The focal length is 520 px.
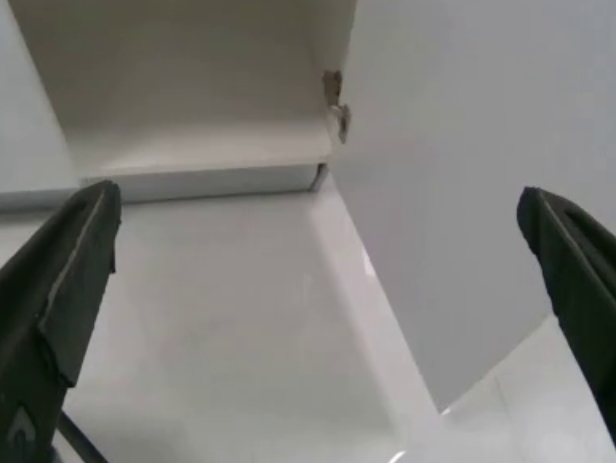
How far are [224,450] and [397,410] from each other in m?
0.225

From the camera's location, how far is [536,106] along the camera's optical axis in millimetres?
354

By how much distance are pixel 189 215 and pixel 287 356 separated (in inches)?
10.48

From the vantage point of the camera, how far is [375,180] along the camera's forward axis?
630 mm

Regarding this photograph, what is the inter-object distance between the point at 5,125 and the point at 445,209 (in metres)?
0.545

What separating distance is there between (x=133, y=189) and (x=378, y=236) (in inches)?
15.04

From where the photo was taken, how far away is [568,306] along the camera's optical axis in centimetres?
10.6

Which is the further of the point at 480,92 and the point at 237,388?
the point at 237,388

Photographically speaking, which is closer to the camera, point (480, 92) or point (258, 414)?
point (480, 92)

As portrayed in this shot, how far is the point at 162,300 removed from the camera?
74.3 cm

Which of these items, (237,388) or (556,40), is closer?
(556,40)

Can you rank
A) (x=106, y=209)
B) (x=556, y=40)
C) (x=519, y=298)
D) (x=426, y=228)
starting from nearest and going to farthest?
1. (x=106, y=209)
2. (x=556, y=40)
3. (x=519, y=298)
4. (x=426, y=228)

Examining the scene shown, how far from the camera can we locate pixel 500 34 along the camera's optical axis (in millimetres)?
372

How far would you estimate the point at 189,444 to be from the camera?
2.136ft

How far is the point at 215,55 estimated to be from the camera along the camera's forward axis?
32.99 inches

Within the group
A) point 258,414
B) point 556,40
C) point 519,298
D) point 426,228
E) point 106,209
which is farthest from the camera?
point 258,414

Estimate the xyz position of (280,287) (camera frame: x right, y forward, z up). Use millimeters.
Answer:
(-40, 766, -80)

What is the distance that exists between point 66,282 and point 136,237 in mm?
730

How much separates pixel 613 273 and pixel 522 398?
695mm

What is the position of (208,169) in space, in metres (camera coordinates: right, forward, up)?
(-0.143, 0.748, 0.090)

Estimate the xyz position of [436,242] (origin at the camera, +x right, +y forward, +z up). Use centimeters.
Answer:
(12.4, 52.1, -1.0)

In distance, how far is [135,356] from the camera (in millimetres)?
698

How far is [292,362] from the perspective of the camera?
2.330ft
